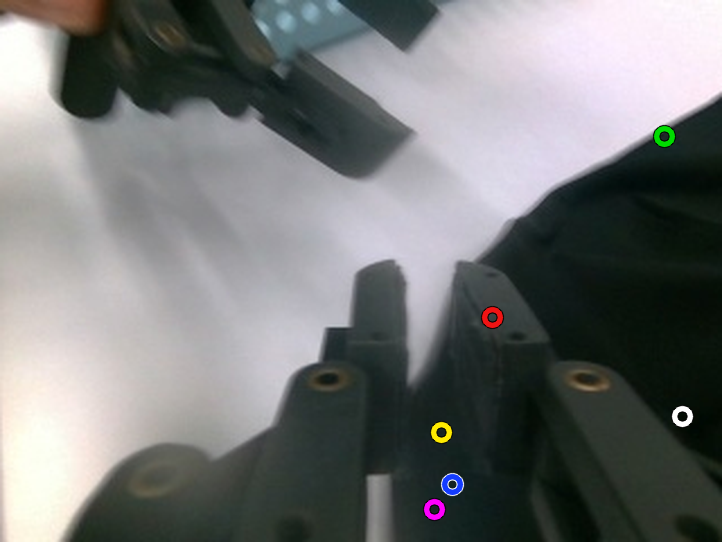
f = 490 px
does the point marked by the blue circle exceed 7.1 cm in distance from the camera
Yes.
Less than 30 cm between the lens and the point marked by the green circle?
Yes.
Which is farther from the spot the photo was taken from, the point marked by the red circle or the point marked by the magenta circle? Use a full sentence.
Of the point marked by the red circle and the point marked by the magenta circle, the one with the larger depth is the point marked by the magenta circle.
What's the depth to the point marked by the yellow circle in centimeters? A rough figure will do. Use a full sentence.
The estimated depth of the point marked by the yellow circle from the camera is 14 cm.
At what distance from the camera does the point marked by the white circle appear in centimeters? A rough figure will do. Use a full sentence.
From where the picture was taken, the point marked by the white circle is about 14 cm away.
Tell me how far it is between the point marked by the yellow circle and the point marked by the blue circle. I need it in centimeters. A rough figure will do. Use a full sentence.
The straight-line distance between the point marked by the yellow circle and the point marked by the blue circle is 2 cm.
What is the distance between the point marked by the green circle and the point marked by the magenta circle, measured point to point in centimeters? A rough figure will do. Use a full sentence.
From the point marked by the green circle to the point marked by the magenta circle it is 19 cm.
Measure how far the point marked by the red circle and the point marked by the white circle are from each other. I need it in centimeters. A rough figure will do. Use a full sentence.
distance from the point marked by the red circle to the point marked by the white circle is roughly 9 cm
